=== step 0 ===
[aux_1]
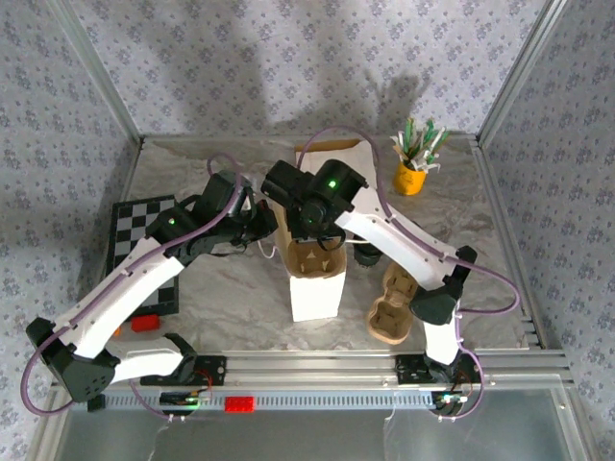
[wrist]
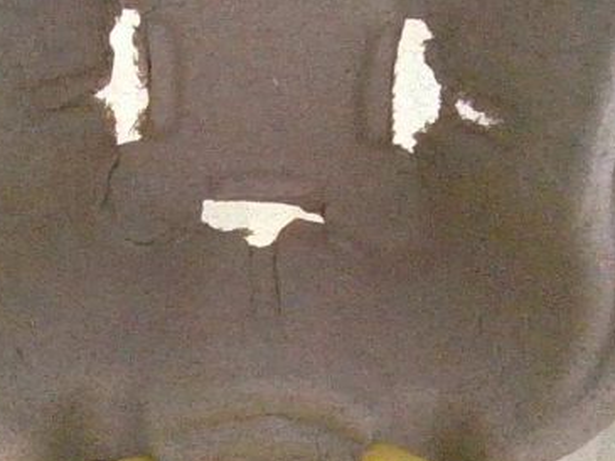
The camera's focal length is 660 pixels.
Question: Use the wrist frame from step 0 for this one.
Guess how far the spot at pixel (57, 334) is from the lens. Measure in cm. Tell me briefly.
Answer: The depth is 8.8 centimeters.

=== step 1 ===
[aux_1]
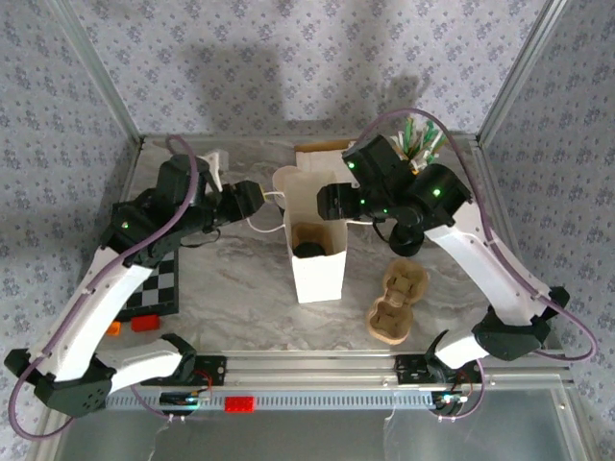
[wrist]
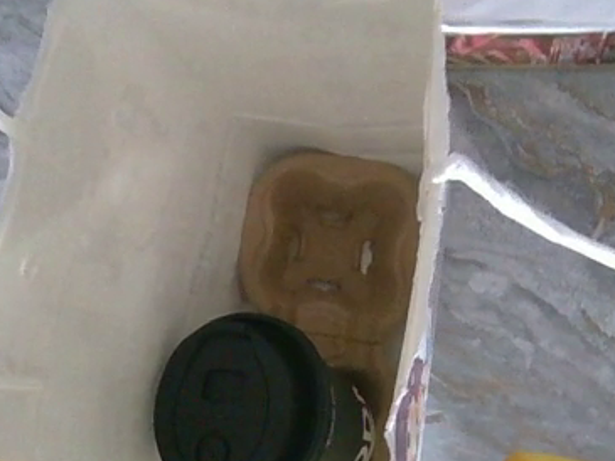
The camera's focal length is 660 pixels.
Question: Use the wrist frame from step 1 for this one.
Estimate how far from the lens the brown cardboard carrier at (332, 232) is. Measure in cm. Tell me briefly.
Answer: It's about 43.0 centimeters away.

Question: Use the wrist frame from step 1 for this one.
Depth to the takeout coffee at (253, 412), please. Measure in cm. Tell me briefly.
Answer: 27.9 centimeters.

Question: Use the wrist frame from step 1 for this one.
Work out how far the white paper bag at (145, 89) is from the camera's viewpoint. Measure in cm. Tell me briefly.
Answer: 25.5 centimeters.

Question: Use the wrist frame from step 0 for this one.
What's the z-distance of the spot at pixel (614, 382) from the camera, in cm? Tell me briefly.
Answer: Approximately 8.3 centimeters.

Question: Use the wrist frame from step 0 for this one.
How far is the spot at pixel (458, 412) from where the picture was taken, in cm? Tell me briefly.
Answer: Around 9.0 centimeters.

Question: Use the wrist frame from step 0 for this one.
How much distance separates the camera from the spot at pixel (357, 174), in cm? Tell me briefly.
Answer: It's roughly 11.5 centimeters from the lens.

